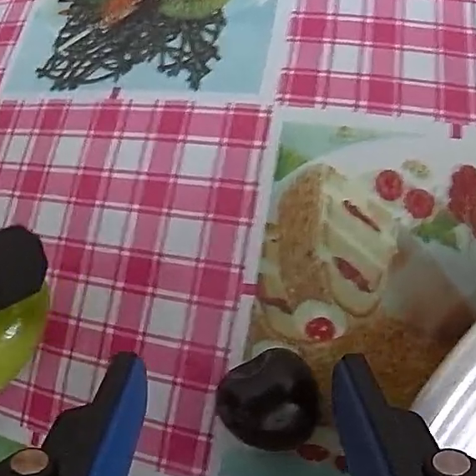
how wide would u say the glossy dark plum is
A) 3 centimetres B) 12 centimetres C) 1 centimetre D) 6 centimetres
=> A)
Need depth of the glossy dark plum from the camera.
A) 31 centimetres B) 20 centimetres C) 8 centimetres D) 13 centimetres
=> D)
